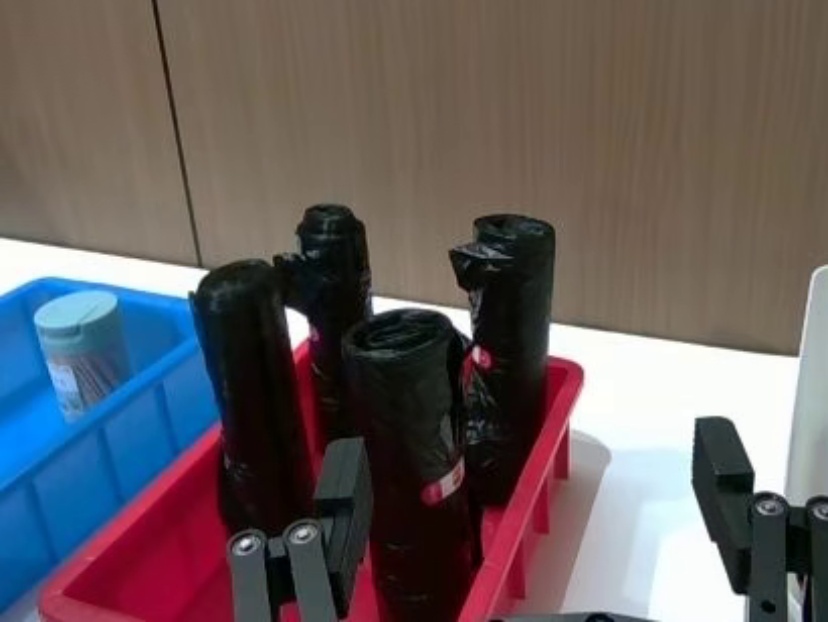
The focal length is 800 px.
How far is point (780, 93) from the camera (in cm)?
54.9
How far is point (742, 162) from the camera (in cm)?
57.3
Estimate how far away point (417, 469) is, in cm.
33.5
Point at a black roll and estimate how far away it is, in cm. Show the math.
Position in the image: (263, 489)
Edges: (219, 403), (297, 392)
Span in the image = √((297 - 219)² + (403 - 392)²) = 79 px
Real span ≈ 3.6 cm
Depth = focal length × real span / span in the image = 800 × 3.6 / 79 = 36.5 cm
